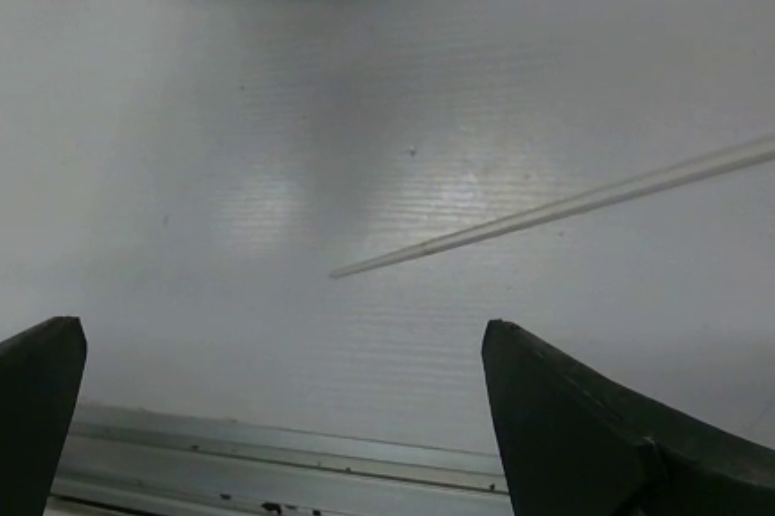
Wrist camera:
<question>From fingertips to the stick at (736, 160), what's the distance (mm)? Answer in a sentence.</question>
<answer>The Euclidean distance from the gripper fingertips to the stick at (736, 160) is 212mm.</answer>
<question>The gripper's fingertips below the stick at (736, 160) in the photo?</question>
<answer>Yes.</answer>
